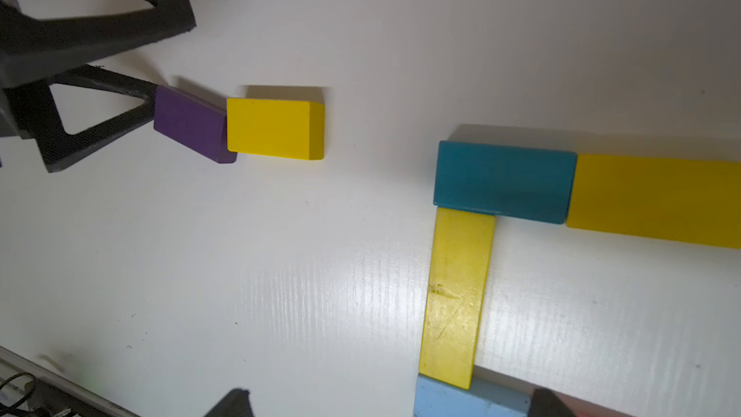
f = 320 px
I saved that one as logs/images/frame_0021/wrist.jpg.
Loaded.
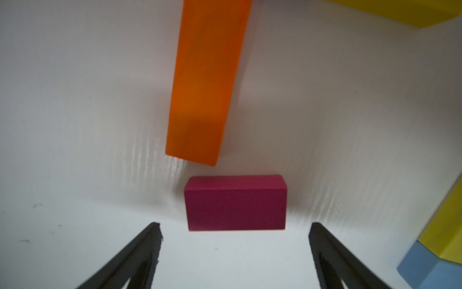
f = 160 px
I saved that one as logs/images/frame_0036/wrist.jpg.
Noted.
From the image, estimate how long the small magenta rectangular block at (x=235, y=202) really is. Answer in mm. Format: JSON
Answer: {"answer_mm": 60}
